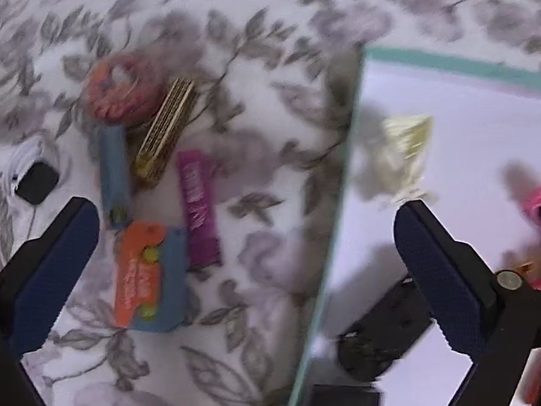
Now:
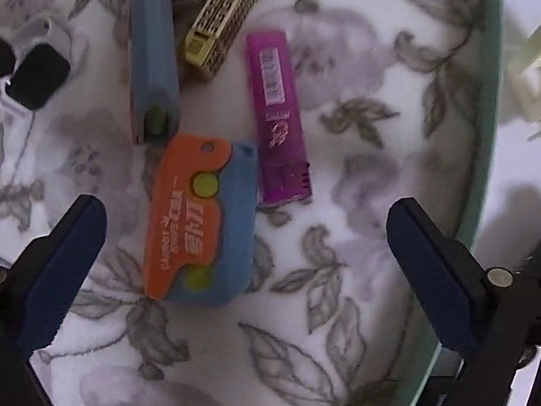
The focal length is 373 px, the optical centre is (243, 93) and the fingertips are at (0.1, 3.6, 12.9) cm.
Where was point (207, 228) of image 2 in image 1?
[153, 281]
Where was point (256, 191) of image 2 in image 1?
[185, 258]
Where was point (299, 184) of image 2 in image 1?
[214, 253]
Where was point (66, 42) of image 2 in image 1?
[55, 158]
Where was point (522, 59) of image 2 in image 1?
[383, 147]
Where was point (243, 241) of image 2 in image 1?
[178, 289]
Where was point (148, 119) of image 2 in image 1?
[112, 214]
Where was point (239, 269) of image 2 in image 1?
[176, 307]
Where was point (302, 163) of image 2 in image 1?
[215, 239]
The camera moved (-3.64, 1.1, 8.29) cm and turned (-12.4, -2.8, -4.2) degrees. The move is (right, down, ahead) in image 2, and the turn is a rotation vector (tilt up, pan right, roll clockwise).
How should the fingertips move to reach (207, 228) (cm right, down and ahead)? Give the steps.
Match in image 1: (153, 281)
Lens distortion: too large to triangulate
Depth by eye ≈ 13.7 cm
Right of the camera ≈ -1.4 cm
Down from the camera ≈ 5.2 cm
From the fingertips = (right, down, depth) − fingertips = (-1.4, 5.2, 13.7) − (0.1, 3.6, 12.9) = (-1.5, 1.6, 0.8) cm
Between the fingers? maybe
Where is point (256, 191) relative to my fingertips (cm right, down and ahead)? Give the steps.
Match in image 1: (185, 258)
Lens distortion: too large to triangulate
Depth by eye ≈ 14.7 cm
Right of the camera = (x − centre x) × depth ÷ focal length = (256 − 243) × 14.7 ÷ 373 = 0.5 cm
Down from the camera = (y − centre y) × depth ÷ focal length = (191 − 93) × 14.7 ÷ 373 = 3.9 cm
From the fingertips = (right, down, depth) − fingertips = (0.5, 3.9, 14.7) − (0.1, 3.6, 12.9) = (0.4, 0.3, 1.8) cm
Between the fingers? no
